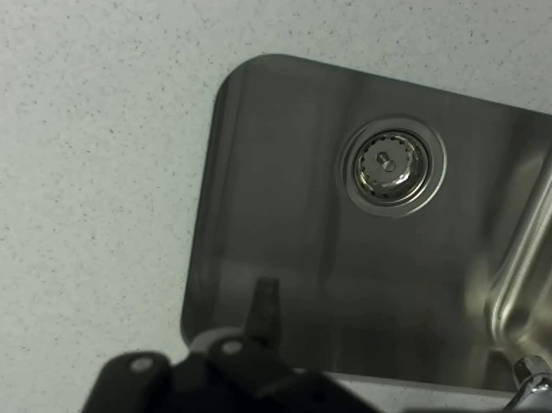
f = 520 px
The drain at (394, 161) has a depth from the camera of 0.571 metres.
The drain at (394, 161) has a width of 0.114 metres.
